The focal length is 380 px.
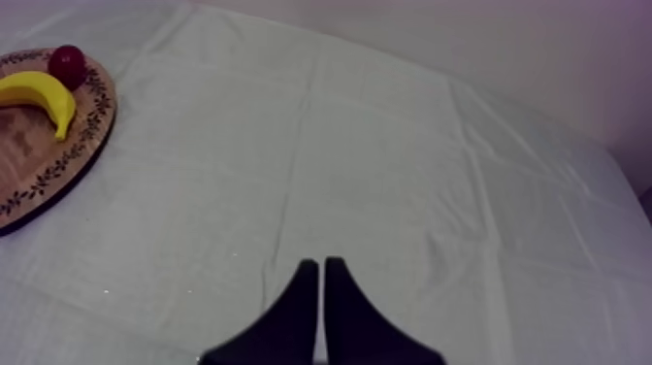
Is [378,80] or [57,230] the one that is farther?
[378,80]

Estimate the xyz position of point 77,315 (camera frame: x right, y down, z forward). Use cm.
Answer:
(-18.8, 9.5, 21.3)

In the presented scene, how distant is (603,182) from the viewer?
551 millimetres

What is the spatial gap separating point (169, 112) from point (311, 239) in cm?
21.8

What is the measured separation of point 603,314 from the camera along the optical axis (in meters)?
0.337

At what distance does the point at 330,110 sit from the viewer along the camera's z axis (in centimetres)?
45.7

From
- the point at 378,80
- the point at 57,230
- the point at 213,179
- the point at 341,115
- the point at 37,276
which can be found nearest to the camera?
the point at 37,276

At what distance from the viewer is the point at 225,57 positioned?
481mm

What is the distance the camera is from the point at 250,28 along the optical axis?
0.552 metres

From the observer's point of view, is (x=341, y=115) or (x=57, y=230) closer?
(x=57, y=230)

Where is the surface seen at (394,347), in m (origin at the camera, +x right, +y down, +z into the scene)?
(0.010, 0.028, 0.059)

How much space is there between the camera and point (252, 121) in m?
0.406

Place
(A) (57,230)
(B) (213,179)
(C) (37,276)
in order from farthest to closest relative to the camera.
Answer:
(B) (213,179), (A) (57,230), (C) (37,276)

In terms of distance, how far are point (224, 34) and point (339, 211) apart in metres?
0.349

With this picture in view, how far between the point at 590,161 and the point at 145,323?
2.359 feet

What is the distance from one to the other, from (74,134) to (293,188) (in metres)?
0.236

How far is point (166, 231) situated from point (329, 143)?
20.1 cm

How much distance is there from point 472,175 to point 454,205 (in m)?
0.070

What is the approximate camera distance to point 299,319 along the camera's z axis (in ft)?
0.233

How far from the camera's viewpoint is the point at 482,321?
297mm

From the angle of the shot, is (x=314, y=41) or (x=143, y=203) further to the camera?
(x=314, y=41)

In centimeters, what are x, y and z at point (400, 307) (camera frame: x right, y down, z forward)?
(5.2, 10.0, 29.4)

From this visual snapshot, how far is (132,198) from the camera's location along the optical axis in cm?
29.7
